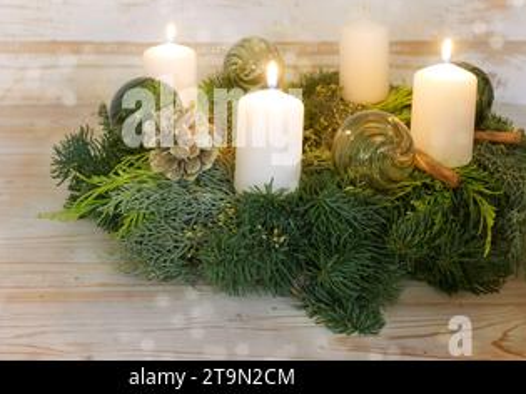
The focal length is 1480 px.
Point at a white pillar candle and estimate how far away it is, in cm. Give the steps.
Pixel: (445, 111)
Endpoints: (445, 40), (448, 166)
Size in pixels = √((448 − 445)² + (166 − 40)²) = 126 px
True size ≈ 10.8 cm
Distance = focal length × true size / size in pixels = 1480 × 10.8 / 126 = 126.9 cm
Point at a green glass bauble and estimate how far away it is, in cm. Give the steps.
Pixel: (374, 149)
Endpoints: (338, 132), (411, 166)
Size in pixels = √((411 − 338)² + (166 − 132)²) = 81 px
True size ≈ 6.7 cm
Distance = focal length × true size / size in pixels = 1480 × 6.7 / 81 = 122.4 cm
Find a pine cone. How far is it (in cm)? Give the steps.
Pixel: (184, 151)
Endpoints: (172, 179), (197, 117)
Size in pixels = √((197 − 172)² + (179 − 117)²) = 67 px
True size ≈ 5.6 cm
Distance = focal length × true size / size in pixels = 1480 × 5.6 / 67 = 123.7 cm
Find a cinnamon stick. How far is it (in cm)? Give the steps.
Pixel: (436, 169)
Endpoints: (414, 156), (458, 184)
Size in pixels = √((458 − 414)² + (184 − 156)²) = 52 px
True size ≈ 4.3 cm
Distance = focal length × true size / size in pixels = 1480 × 4.3 / 52 = 122.4 cm
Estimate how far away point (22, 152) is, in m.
1.537
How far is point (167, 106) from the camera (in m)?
1.292
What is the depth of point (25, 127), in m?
1.626
